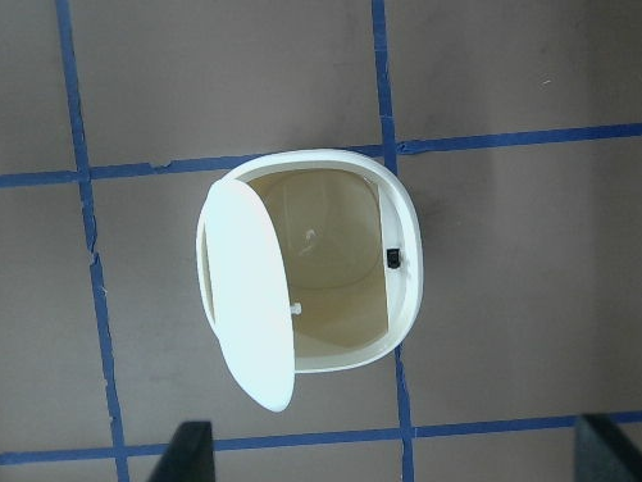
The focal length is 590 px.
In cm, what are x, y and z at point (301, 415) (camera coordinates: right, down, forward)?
(-1.6, 14.8, 51.3)

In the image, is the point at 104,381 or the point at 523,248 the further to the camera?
the point at 104,381

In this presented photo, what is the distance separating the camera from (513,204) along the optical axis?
46.8 cm

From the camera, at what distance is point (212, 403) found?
51.5cm

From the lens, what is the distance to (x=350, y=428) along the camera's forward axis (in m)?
0.513

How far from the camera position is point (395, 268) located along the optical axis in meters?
0.345

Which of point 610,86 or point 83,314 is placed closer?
point 610,86

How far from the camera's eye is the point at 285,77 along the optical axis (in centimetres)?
45.9

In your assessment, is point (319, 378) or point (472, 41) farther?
point (319, 378)

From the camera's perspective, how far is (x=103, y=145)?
47.7 cm

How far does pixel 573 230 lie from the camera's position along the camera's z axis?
1.539 ft

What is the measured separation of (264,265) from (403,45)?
0.229 metres

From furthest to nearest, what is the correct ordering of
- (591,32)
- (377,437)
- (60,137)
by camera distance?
(377,437)
(60,137)
(591,32)

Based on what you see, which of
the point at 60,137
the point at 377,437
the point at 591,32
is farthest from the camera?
the point at 377,437

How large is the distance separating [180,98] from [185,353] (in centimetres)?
21.0

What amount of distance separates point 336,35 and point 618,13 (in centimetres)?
21.7

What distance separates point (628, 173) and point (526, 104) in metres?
0.100

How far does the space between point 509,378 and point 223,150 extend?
0.302m

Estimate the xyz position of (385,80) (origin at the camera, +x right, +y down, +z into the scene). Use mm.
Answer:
(50, -126, 455)

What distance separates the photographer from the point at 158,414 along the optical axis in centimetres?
52.0

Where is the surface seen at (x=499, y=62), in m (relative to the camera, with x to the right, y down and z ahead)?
(0.138, -0.139, 0.448)

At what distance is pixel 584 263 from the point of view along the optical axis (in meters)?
0.474

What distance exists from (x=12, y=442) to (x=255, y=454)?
0.210m
